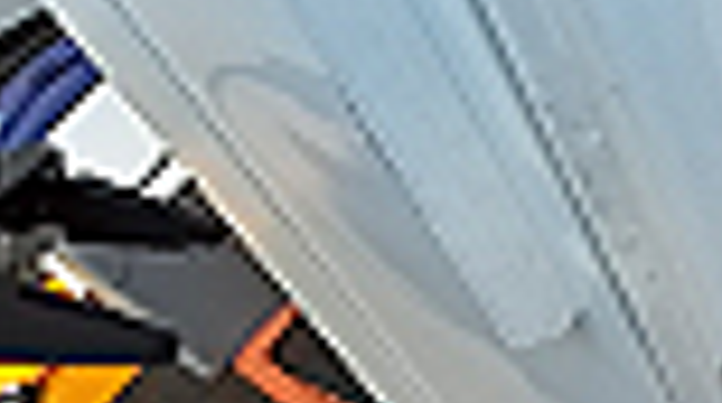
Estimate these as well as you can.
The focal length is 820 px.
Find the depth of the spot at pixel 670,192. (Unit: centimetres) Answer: About 24.2 cm from the camera.
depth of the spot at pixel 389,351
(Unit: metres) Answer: About 0.636 m.
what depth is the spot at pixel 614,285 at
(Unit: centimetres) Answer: Roughly 31.4 cm.
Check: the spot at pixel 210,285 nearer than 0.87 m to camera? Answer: No.
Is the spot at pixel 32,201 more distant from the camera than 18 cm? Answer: Yes.
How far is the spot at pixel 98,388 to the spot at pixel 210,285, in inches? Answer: Estimated: 17.9 in.
